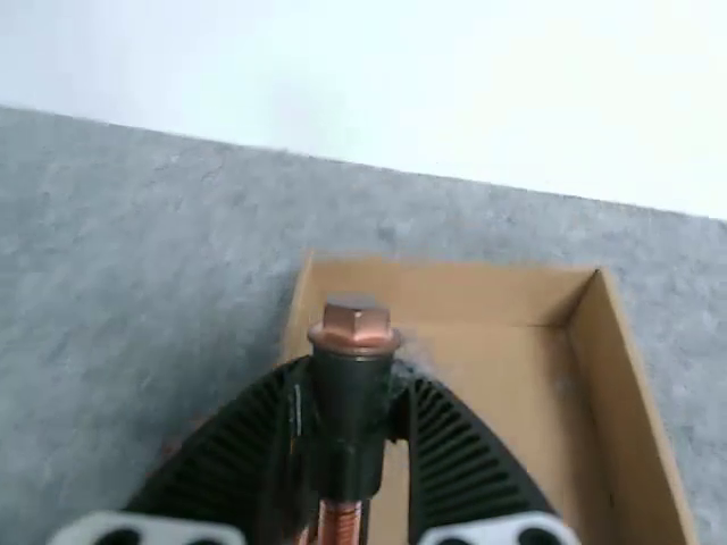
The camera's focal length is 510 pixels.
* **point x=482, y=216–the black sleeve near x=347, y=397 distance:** 27.9cm.
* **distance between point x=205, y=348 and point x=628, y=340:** 21.5cm.
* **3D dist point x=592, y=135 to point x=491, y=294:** 15.0cm.
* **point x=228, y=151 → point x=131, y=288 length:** 14.9cm.
